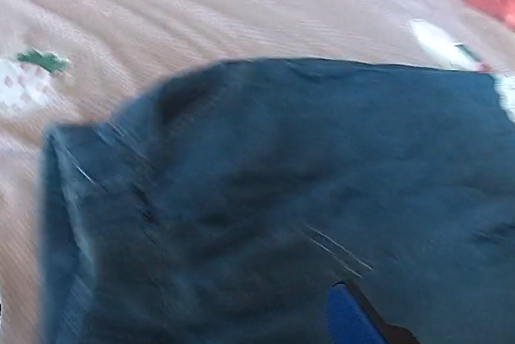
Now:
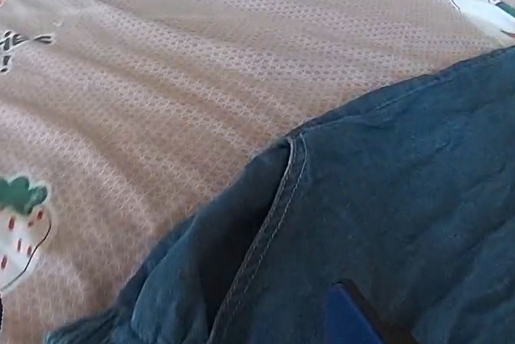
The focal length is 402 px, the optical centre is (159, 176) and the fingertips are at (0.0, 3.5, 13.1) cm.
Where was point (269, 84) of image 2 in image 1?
[237, 40]
